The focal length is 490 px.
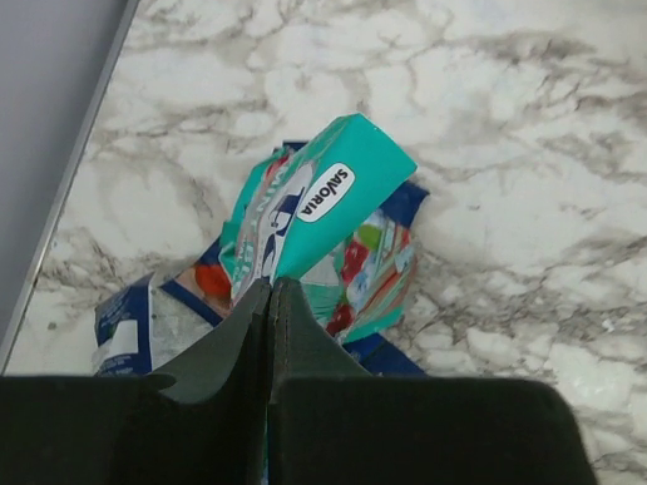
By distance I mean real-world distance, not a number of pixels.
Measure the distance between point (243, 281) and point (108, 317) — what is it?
22.2 cm

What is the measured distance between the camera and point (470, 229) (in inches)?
15.48

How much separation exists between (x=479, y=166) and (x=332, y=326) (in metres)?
0.199

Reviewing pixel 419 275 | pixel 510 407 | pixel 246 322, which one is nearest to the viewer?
pixel 510 407

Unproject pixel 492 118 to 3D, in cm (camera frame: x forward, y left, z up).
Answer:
(41.5, -14.1, 10.4)

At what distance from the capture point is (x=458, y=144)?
0.412m

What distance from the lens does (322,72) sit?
0.443 m

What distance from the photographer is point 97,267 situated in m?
0.417

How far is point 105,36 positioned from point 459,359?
45.1cm

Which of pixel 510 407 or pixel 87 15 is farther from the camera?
pixel 87 15

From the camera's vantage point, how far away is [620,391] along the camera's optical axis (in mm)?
354

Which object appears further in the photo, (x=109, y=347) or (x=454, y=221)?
(x=454, y=221)

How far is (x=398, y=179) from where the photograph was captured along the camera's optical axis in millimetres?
156

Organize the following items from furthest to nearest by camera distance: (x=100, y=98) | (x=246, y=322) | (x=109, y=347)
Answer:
(x=100, y=98) → (x=109, y=347) → (x=246, y=322)

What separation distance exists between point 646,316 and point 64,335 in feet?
1.487

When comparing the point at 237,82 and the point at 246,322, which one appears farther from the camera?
the point at 237,82

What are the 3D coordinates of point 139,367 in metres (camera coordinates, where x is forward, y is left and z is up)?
(0.317, 0.120, -0.082)

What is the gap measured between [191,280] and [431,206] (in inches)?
7.78

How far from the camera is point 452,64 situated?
0.432 metres

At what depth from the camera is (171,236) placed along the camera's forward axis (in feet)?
1.367

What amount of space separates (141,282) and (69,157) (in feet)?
0.581

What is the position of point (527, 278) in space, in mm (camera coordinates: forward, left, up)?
(380, -154, -27)

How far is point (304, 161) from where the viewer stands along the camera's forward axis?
0.543 ft
